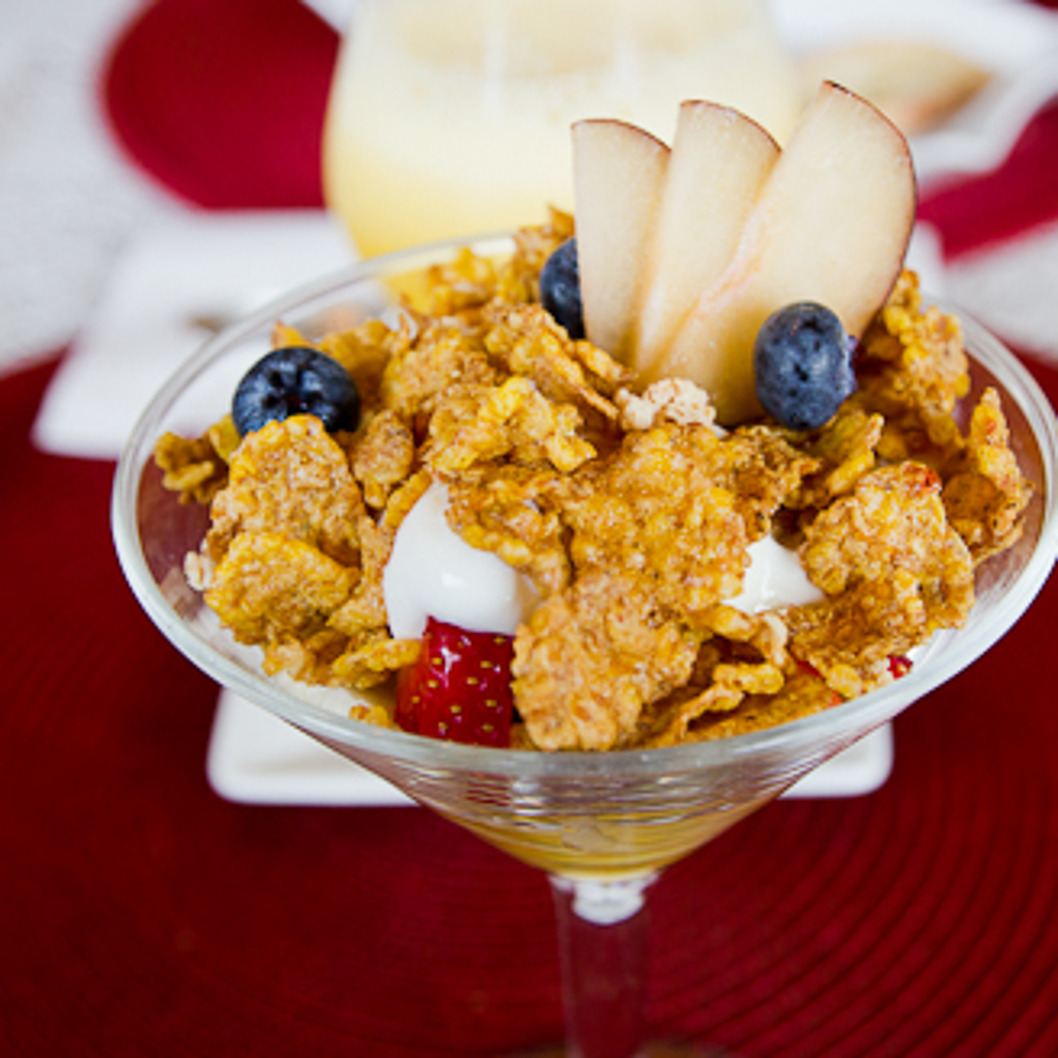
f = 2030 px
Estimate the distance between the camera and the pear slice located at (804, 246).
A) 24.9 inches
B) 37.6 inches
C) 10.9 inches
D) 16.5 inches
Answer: C)
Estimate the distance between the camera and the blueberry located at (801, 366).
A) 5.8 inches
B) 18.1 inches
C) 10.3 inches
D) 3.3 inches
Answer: C)
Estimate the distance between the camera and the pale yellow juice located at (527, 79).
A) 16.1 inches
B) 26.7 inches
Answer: A)
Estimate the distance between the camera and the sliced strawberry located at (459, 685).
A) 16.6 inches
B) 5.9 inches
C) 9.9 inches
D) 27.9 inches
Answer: C)
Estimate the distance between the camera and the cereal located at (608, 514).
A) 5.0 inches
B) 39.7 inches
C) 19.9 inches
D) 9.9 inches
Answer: D)
